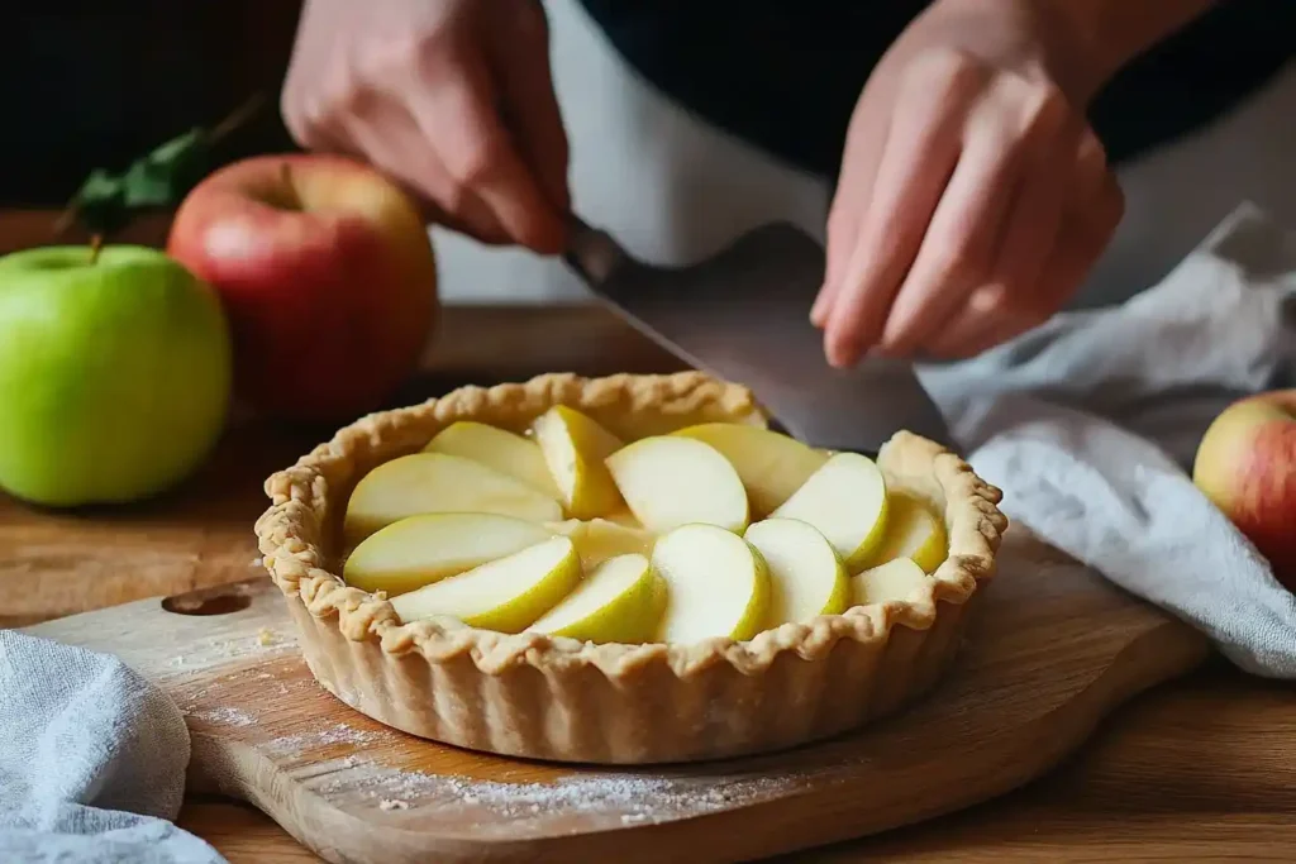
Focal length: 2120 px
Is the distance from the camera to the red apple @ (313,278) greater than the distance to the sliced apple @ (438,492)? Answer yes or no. yes
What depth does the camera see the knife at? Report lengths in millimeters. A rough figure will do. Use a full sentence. The estimated depth of the knife from the camera is 752 millimetres.
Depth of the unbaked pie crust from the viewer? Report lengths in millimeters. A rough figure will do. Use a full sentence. Measured from the camera, the unbaked pie crust is 530 millimetres away.
